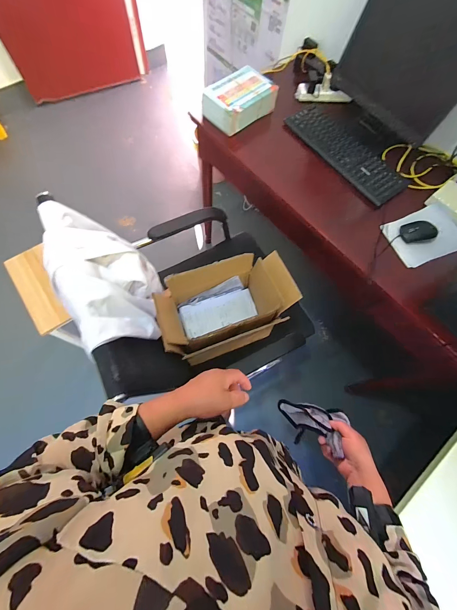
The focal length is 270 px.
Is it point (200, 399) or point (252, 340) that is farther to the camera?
point (252, 340)

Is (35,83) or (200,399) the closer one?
(200,399)

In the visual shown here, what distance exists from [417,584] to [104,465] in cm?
41.6

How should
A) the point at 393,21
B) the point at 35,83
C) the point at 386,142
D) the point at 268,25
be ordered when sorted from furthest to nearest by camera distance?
the point at 35,83
the point at 268,25
the point at 386,142
the point at 393,21

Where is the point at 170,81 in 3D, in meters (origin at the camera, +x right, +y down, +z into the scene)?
(-0.437, -1.684, 2.041)

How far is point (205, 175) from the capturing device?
1.119m

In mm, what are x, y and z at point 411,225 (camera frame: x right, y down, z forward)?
(500, -217, 740)

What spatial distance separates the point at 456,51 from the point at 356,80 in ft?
0.811

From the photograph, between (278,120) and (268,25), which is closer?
(278,120)

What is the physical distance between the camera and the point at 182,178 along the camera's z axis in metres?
1.780

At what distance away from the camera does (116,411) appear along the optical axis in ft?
1.125

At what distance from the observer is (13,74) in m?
1.594

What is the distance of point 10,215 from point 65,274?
76.42 inches

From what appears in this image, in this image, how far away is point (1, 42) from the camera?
1.481 meters

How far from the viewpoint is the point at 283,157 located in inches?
35.33

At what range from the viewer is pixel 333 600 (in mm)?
186

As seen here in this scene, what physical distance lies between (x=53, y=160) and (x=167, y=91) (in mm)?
1005

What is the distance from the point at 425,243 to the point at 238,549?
0.855m

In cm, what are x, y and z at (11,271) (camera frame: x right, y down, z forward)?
(-76.5, -11.8, 95.1)

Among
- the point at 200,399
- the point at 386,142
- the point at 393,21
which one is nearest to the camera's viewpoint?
the point at 200,399

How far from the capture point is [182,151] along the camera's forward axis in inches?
68.71

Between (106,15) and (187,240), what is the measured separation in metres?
1.416

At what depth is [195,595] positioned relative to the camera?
150 millimetres
